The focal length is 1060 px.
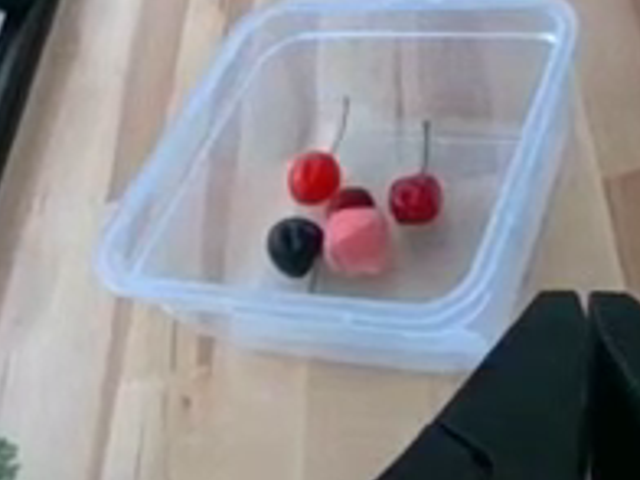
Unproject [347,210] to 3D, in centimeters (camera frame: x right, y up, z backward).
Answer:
(1.3, 1.3, -46.6)

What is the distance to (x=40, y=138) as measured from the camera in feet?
2.06

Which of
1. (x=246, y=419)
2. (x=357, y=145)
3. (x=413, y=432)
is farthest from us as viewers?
(x=357, y=145)

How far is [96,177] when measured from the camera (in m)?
0.59

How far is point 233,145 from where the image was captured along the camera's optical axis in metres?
0.50

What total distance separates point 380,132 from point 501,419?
45.6 cm

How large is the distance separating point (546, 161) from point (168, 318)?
0.19 metres

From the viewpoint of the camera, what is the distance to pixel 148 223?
0.46 m

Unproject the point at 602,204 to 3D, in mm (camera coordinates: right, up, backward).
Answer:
(122, 15, -443)

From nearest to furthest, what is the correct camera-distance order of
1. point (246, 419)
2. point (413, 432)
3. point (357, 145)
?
point (413, 432), point (246, 419), point (357, 145)

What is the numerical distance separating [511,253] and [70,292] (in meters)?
0.24

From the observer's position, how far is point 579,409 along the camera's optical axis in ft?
0.25

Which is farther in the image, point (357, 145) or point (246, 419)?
point (357, 145)

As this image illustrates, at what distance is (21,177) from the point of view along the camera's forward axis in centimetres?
61.2

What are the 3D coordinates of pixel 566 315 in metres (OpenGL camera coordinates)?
(0.023, -0.007, -0.097)

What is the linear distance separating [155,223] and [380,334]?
4.67 inches

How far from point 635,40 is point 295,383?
9.11 inches

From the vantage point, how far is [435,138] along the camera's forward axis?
50.7cm

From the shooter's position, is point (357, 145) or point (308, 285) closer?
point (308, 285)

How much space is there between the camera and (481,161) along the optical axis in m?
0.49

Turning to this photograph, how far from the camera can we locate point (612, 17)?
0.52m

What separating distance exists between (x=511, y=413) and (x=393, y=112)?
46.0cm

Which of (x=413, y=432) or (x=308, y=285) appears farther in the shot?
(x=308, y=285)
